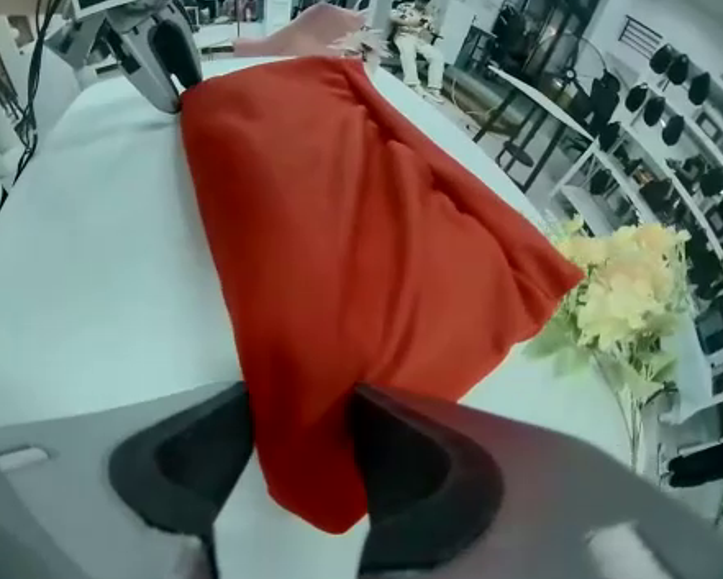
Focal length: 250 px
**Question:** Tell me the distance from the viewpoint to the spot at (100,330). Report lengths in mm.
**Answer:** about 91 mm

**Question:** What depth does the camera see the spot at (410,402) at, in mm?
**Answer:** about 89 mm

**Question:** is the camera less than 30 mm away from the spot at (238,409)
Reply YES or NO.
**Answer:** NO

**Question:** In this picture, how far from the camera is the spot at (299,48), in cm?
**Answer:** about 94.4 cm

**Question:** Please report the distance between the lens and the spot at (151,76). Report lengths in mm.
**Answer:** about 123 mm

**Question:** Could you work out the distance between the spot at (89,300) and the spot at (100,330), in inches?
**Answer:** about 1.0 in

